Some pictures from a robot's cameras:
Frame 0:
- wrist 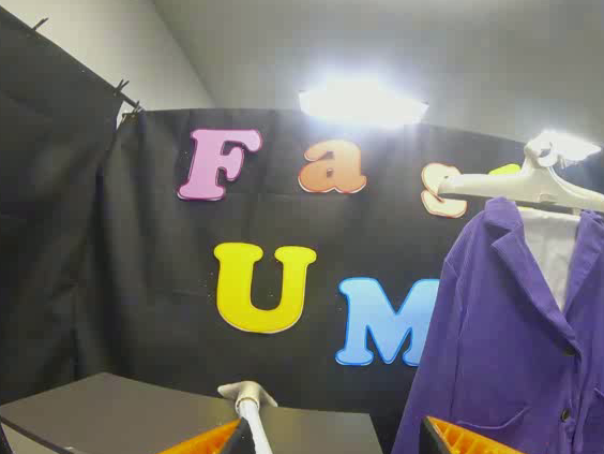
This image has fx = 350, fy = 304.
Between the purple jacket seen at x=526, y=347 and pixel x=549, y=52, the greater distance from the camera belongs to pixel x=549, y=52.
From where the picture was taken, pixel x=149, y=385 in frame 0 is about 21 inches away.
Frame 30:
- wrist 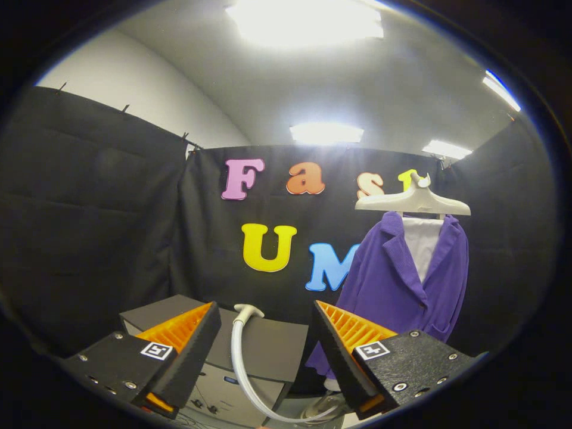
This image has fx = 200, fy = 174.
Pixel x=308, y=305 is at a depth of 38 inches.
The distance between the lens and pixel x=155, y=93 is 42 inches.
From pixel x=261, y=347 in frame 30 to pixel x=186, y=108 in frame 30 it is 89 inches.
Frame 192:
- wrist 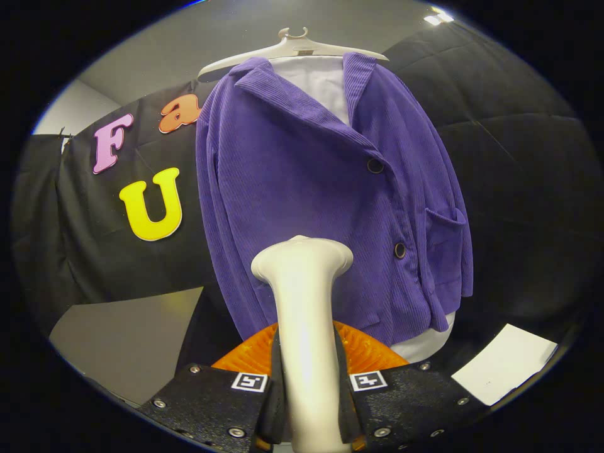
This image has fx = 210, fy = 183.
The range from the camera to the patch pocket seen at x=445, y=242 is 10 inches.
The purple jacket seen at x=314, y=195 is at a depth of 9 inches.
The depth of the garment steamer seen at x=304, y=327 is 4 inches.
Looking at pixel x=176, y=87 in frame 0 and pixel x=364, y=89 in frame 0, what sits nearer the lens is pixel x=176, y=87 in frame 0.
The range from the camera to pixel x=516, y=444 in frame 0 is 14 inches.
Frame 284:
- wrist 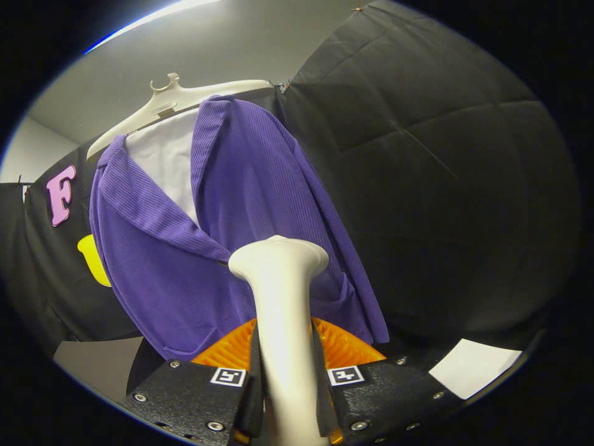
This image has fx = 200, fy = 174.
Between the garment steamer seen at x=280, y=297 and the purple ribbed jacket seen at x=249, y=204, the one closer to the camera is the garment steamer.
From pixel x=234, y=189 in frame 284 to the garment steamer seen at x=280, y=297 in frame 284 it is 7 inches.
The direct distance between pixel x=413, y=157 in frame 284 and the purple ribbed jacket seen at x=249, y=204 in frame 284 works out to 20 inches.
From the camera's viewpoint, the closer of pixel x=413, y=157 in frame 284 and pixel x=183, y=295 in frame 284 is pixel x=183, y=295 in frame 284.
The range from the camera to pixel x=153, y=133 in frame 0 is 46 inches.
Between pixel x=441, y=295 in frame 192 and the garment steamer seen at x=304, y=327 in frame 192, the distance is 11 inches.
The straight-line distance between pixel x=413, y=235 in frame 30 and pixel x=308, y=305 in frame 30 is 31 inches.
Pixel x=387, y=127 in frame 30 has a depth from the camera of 97 inches.
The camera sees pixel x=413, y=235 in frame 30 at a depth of 17 inches.
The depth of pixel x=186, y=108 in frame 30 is 61 inches.
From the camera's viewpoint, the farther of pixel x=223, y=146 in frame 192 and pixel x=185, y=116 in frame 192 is pixel x=185, y=116 in frame 192.
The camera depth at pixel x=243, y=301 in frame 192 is 10 inches.
